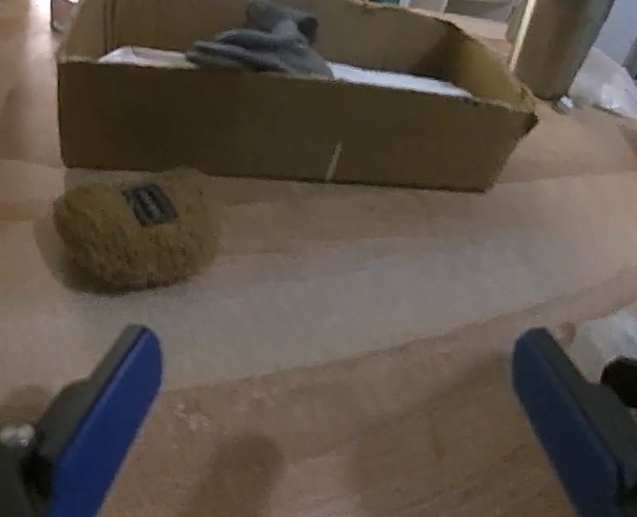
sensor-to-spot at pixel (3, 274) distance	18.0 centimeters
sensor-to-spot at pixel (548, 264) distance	26.6 centimeters
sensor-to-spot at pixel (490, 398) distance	19.5 centimeters
